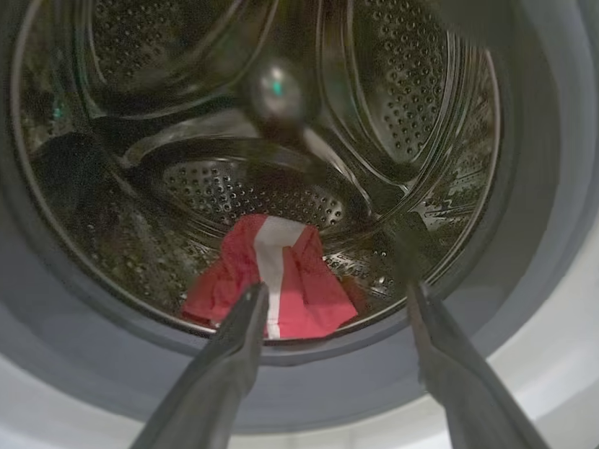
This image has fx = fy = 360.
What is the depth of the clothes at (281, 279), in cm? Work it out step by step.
Physical size ≈ 13.6 cm
Opposite edges: (213, 263), (350, 296)
Size in the image = √((350 − 213)² + (296 − 263)²) = 141 px
Depth = focal length × physical size ÷ size in the image = 360 × 13.6 ÷ 141 = 34.7 cm
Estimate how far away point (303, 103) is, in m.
0.470
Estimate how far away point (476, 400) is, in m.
0.067
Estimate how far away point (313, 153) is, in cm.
51.6
